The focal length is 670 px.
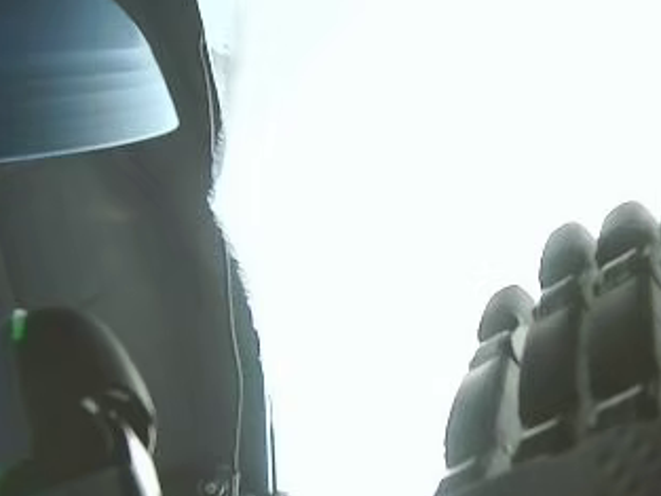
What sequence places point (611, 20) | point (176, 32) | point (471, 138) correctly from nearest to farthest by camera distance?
point (611, 20) → point (471, 138) → point (176, 32)

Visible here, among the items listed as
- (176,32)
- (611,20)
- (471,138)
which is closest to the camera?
(611,20)

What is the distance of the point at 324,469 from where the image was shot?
73.5cm

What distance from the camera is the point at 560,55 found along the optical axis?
349mm

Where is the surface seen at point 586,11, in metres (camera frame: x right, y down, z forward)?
(0.129, -0.122, 0.323)

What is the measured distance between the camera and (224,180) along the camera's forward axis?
616 millimetres

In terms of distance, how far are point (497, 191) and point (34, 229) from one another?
0.537 meters

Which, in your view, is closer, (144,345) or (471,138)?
(471,138)

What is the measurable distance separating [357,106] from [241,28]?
0.130 meters

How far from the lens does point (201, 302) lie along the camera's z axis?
2.297ft

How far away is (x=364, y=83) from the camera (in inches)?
18.57

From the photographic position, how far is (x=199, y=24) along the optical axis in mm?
602

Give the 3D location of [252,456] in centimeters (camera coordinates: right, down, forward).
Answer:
(-7.7, 21.3, 70.0)

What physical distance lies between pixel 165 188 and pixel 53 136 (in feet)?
1.428

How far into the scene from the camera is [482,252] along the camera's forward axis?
18.20 inches

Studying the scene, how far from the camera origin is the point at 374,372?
0.606m

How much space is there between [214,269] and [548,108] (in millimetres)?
395

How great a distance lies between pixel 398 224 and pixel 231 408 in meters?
0.304

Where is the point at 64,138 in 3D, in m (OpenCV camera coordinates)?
(-0.090, -0.038, 0.253)

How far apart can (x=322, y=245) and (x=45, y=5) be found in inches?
13.40

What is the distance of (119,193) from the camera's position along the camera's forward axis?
71.5 centimetres

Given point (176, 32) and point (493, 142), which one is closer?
point (493, 142)

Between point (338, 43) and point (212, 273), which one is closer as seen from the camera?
point (338, 43)
